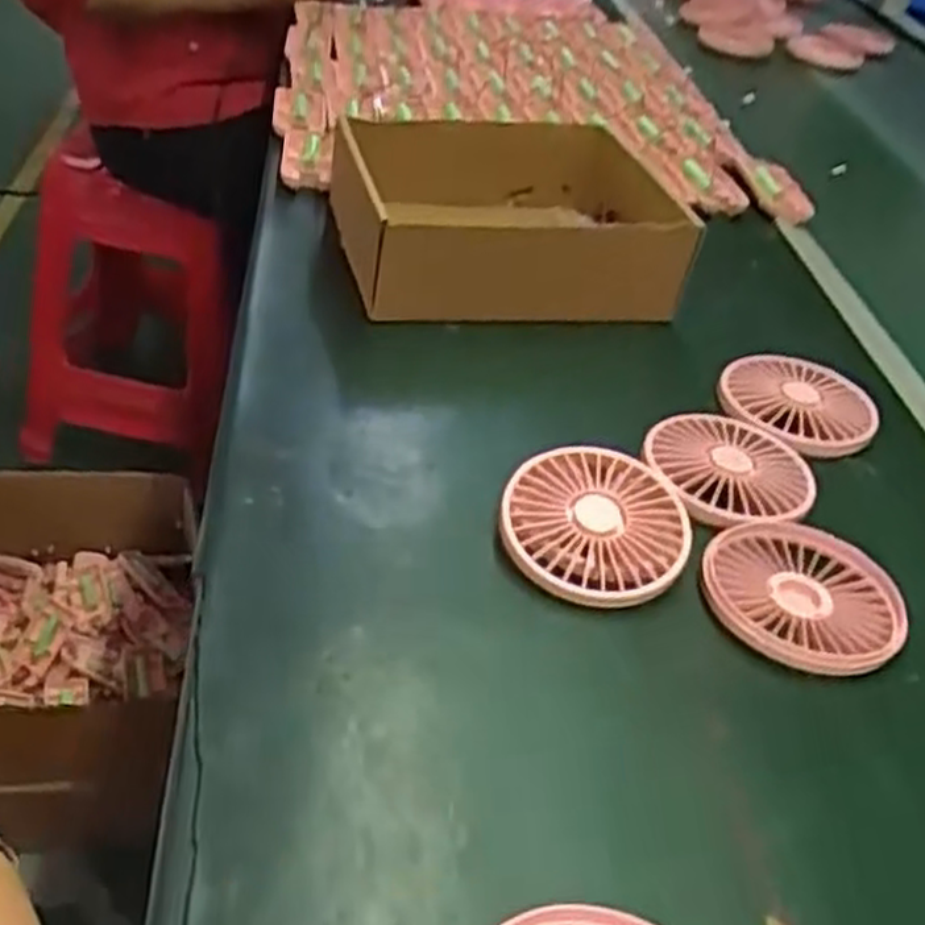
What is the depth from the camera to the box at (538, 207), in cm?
71.1
